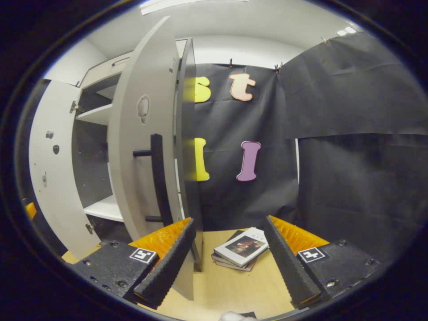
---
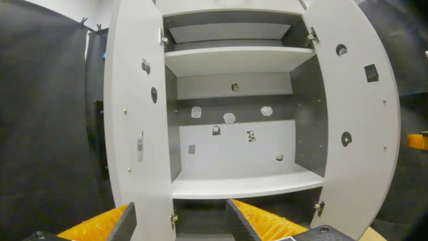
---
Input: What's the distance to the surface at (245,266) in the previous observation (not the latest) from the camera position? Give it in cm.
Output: It's 45.2 centimetres away.
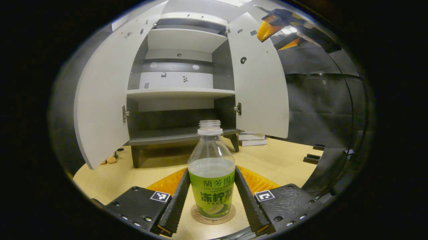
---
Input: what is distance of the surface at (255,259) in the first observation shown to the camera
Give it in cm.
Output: I'd estimate 43.9 centimetres.
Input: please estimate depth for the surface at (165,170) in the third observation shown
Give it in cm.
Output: The surface at (165,170) in the third observation shown sits about 35.7 centimetres away.
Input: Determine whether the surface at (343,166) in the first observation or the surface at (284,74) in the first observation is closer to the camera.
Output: Going with the surface at (343,166) in the first observation.
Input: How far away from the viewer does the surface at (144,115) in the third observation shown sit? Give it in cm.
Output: The surface at (144,115) in the third observation shown sits about 51.1 centimetres away.
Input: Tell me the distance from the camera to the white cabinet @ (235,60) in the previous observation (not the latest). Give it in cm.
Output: Looks like 53.7 centimetres.
